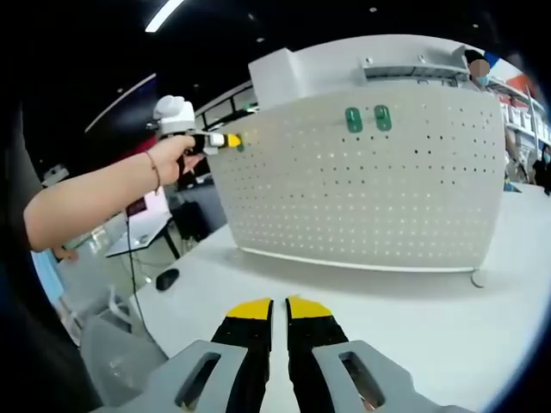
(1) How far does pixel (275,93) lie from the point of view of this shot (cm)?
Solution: 234.1 cm.
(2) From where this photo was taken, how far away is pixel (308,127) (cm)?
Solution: 30.6 cm.
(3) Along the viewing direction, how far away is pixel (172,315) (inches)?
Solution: 13.5 in.
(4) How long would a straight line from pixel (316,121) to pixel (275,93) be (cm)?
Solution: 263.4 cm.
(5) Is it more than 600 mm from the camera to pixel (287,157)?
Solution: No.
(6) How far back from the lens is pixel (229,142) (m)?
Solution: 0.348 m.
